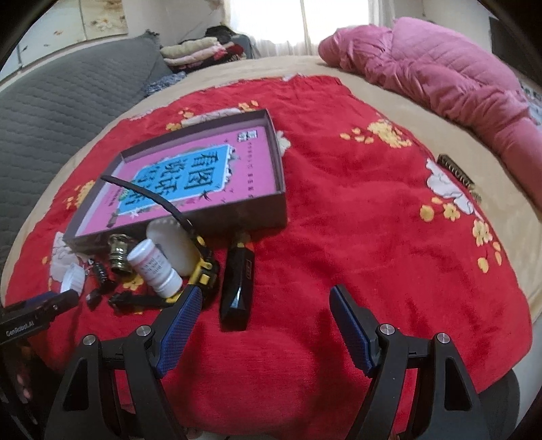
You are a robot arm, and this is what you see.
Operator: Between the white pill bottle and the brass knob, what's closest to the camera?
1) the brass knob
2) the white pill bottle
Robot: 2
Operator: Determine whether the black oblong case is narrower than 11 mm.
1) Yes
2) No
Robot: 2
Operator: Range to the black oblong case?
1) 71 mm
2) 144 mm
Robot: 2
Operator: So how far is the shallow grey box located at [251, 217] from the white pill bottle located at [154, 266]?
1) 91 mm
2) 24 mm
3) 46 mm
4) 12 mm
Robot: 1
